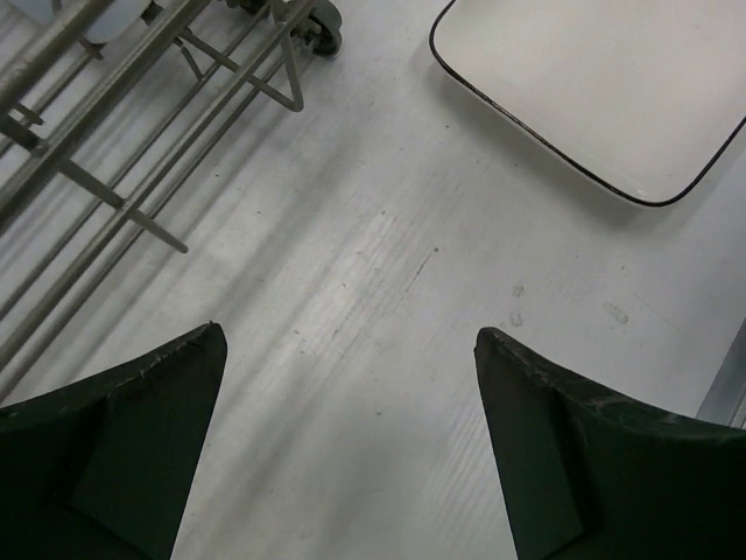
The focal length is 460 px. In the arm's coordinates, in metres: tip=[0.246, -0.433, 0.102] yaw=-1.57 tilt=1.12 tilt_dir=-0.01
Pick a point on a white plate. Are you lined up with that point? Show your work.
White plate: at (631, 88)
Going straight down, the gripper lands at: (352, 357)
Error right in the picture ~ 0.155 m
Error up in the picture ~ 0.147 m
Picture right, in the arm's axes = (cos(yaw), sin(yaw)) = (cos(-1.57), sin(-1.57)) = (0.001, -1.000)
Picture up, in the arm's axes = (-sin(yaw), cos(yaw)) = (1.000, 0.001)
Move = error right * picture right + error up * picture up = 0.155 * (0.001, -1.000) + 0.147 * (1.000, 0.001) = (0.147, -0.155) m
New position = tip + move = (0.246, -0.433) + (0.147, -0.155) = (0.393, -0.588) m
Length of the move = sqrt(0.147**2 + (-0.155)**2) = 0.214 m
Lined up (within 0.02 m)? 0.214 >= 0.02, so no
